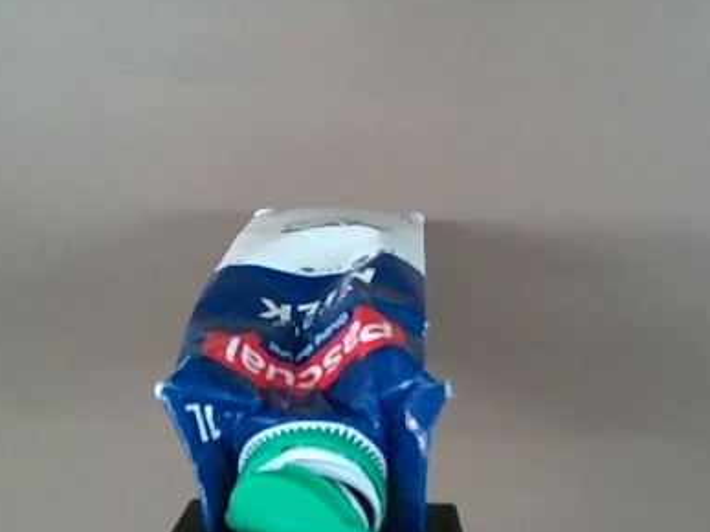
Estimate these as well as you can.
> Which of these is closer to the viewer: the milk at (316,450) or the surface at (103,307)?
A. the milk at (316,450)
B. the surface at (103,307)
A. the milk at (316,450)
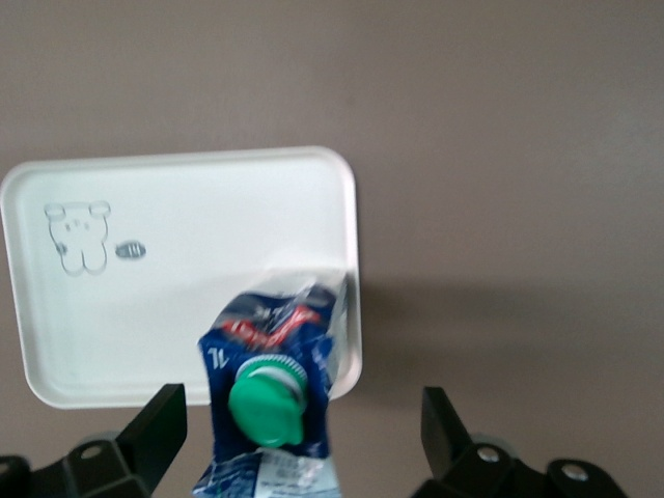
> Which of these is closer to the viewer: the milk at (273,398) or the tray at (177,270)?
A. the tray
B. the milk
B. the milk
